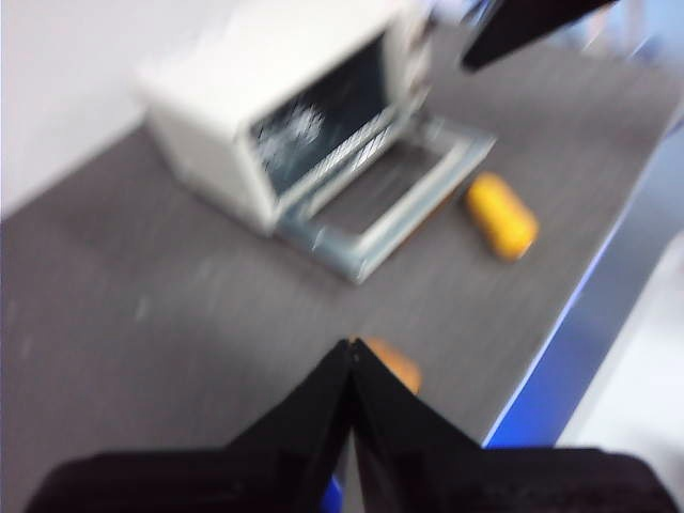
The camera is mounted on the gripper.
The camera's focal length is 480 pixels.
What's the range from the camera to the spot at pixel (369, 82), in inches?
Close to 25.7 in.
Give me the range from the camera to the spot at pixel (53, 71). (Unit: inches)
About 28.7 in from the camera.
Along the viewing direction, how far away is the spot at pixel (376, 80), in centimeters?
Roughly 66.6 cm.
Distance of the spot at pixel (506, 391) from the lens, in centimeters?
Roughly 50.9 cm.
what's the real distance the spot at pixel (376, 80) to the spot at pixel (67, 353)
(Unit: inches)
It comes to 20.9 in.
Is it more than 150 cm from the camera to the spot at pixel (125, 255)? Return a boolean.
False
